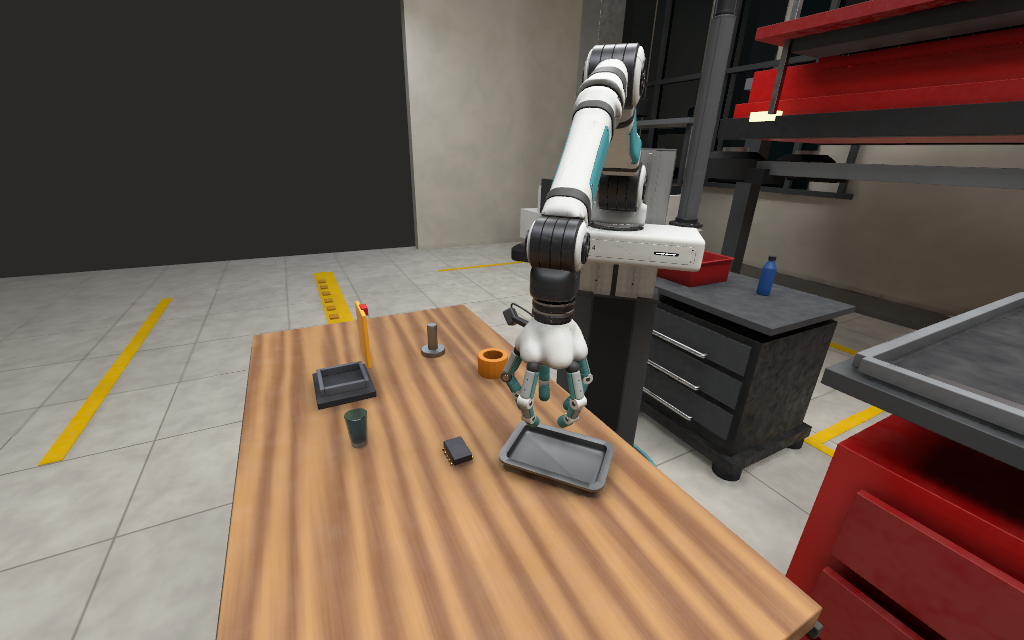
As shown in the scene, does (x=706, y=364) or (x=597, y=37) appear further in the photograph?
(x=597, y=37)

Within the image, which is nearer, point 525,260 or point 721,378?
point 721,378

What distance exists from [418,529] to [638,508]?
30.9 cm

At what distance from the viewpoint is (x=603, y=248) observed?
3.390 ft

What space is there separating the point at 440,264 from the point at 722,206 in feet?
11.504

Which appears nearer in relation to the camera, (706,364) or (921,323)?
(706,364)

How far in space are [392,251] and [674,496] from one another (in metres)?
5.610

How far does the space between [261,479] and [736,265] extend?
4048 mm

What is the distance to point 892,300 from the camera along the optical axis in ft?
12.045

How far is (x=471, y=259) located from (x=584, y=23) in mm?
2896

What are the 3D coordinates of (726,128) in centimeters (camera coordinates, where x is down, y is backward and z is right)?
(-135.6, -291.3, 151.9)

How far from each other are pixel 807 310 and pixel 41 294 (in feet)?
19.483

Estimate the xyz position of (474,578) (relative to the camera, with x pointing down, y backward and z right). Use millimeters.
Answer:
(306, -487, -44)

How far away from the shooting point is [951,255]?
129.81 inches

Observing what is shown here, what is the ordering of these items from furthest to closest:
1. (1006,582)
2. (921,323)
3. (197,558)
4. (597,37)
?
(597,37)
(921,323)
(197,558)
(1006,582)

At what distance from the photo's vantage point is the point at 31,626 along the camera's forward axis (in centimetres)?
120.3

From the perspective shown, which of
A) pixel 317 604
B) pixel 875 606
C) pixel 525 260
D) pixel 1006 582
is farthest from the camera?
pixel 525 260

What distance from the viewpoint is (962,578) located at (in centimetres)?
57.1

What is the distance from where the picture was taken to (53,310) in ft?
11.279

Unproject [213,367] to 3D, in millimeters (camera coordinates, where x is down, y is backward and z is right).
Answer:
(303, -2627, -1906)

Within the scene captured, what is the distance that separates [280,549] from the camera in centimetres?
51.6

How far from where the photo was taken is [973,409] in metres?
0.552

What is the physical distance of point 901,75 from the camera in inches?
86.44
